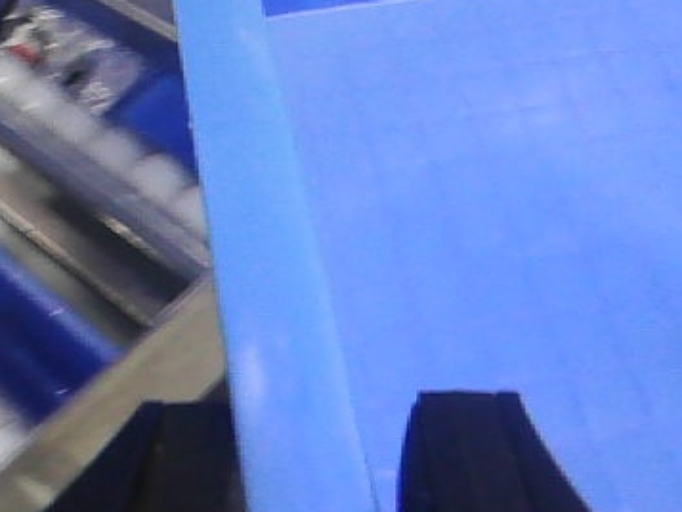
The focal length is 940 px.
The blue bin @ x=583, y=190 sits 32.0 centimeters from the camera.
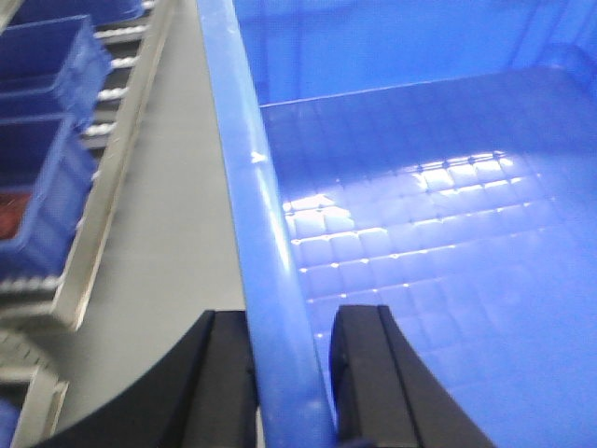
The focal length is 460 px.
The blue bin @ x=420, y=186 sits 32.4 centimeters from the camera.
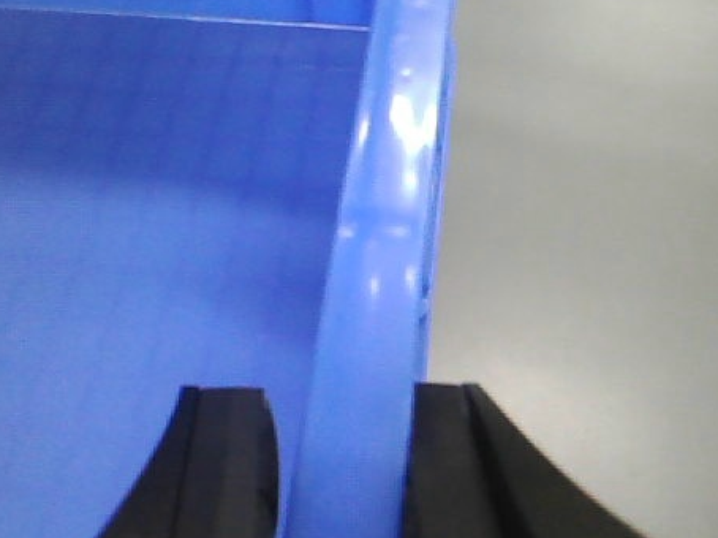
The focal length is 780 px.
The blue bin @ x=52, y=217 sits 31.3 centimeters from the camera.
